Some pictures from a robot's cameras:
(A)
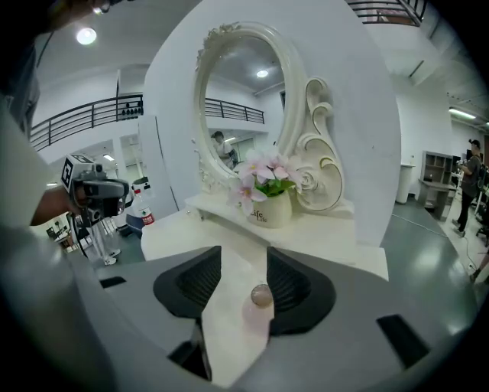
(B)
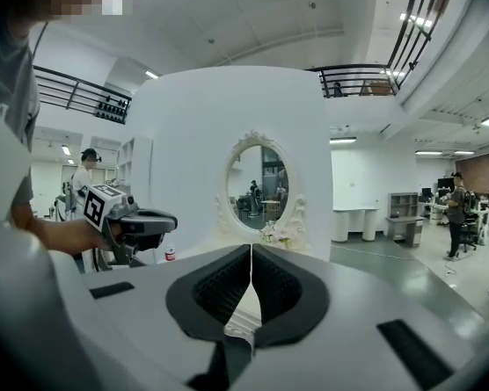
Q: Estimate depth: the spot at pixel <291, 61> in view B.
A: 286.8 cm
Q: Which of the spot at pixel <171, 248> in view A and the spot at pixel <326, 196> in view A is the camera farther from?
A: The spot at pixel <171, 248> in view A
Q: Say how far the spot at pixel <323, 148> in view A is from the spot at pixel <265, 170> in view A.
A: 15.2 cm
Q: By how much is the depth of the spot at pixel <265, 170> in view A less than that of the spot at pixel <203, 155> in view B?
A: 87.7 cm
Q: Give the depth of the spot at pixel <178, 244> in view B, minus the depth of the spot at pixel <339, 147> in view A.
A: 111.0 cm
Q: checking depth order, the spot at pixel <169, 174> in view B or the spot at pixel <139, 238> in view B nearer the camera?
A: The spot at pixel <139, 238> in view B
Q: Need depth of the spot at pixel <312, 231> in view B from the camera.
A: 70.3 cm
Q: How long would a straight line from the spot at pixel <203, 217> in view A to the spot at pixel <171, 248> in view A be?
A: 21.3 cm
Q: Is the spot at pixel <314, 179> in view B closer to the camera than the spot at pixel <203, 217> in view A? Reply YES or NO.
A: NO
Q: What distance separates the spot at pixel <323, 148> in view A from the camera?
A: 21.6 cm
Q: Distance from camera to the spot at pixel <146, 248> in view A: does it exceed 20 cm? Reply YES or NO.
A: YES
